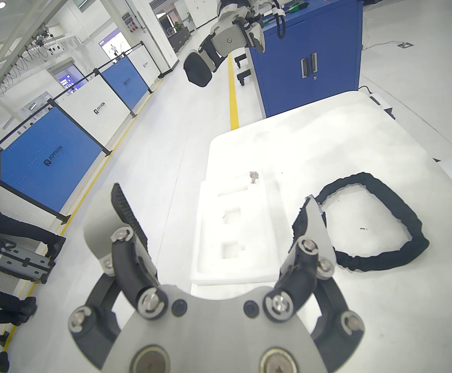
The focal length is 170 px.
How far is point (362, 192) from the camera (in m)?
0.370
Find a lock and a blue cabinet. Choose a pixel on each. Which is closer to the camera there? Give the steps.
Lock: pixel (385, 226), depth ≈ 31.3 cm
Blue cabinet: pixel (310, 53), depth ≈ 93.2 cm
Compare the depths: 31.3 < 93.2
Closer: lock
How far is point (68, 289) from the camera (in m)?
1.543
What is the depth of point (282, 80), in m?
1.049
